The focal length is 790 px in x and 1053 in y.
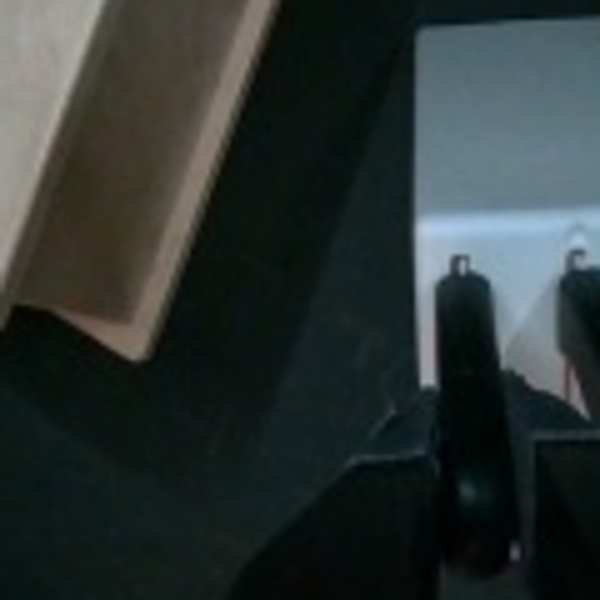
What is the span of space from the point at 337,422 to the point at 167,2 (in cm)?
12.4

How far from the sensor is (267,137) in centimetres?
31.2

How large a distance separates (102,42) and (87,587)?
0.17m

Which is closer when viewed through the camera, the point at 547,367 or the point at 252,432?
the point at 547,367

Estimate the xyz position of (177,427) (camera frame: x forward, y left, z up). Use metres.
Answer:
(0.311, 0.046, -0.037)

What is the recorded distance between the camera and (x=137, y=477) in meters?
0.31

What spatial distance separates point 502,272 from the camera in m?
0.17

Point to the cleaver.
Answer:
(467, 337)

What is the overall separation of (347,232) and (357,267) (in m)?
0.01

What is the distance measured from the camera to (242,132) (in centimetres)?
31.4

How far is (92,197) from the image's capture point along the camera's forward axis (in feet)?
0.81

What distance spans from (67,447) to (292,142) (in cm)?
12.4

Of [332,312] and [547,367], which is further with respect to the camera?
[332,312]

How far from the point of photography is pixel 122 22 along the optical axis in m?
0.23

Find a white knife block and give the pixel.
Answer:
[567, 122]

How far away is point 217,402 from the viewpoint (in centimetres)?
30.8

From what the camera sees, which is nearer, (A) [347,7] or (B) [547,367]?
(B) [547,367]

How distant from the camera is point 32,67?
8.27 inches

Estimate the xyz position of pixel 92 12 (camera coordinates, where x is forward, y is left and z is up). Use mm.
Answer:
(208, 51, 54)
